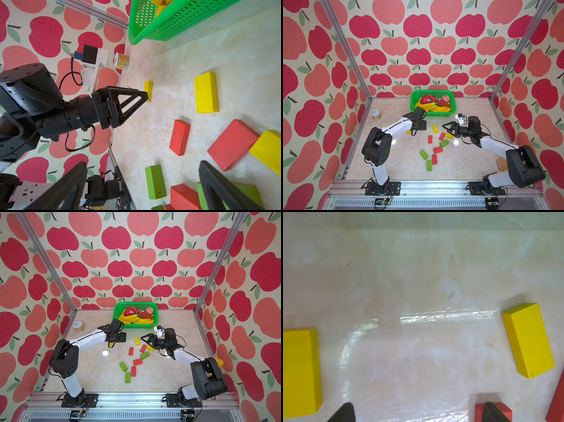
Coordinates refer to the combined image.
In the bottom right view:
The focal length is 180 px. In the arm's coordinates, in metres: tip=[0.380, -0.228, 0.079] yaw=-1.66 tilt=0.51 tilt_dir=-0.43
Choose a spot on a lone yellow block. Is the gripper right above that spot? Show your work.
Lone yellow block: pixel (294, 374)
Going straight down, the gripper lands at: (407, 370)
Gap right in the picture ≈ -0.086 m
Gap up in the picture ≈ 0.006 m (as if seen from straight overhead; perspective puts the point's pixel below the landing spot)
Picture right, in the arm's axes = (cos(yaw), sin(yaw)) = (cos(-1.66), sin(-1.66)) = (-0.089, -0.996)
Picture up, in the arm's axes = (-sin(yaw), cos(yaw)) = (0.996, -0.089)
Move = gap right × picture right + gap up × picture up = -0.086 × (-0.089, -0.996) + 0.006 × (0.996, -0.089) = (0.014, 0.085) m
Goal = tip + move = (0.380, -0.228) + (0.014, 0.085) = (0.394, -0.143) m
Length of the move = √(0.014² + 0.085²) = 0.086 m
Lined up (within 0.02 m)? 0.086 ≥ 0.02, so no
